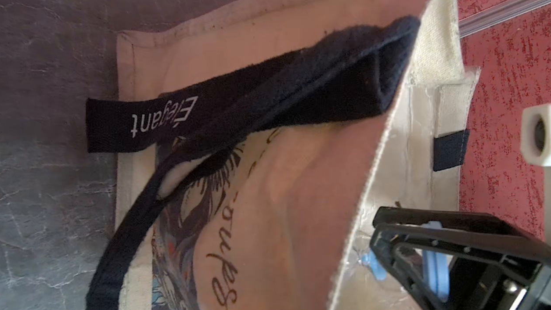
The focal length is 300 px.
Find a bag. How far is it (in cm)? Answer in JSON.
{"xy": [231, 202], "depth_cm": 13.3}
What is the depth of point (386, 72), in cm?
9.4
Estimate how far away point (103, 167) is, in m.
0.241
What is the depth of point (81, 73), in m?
0.238
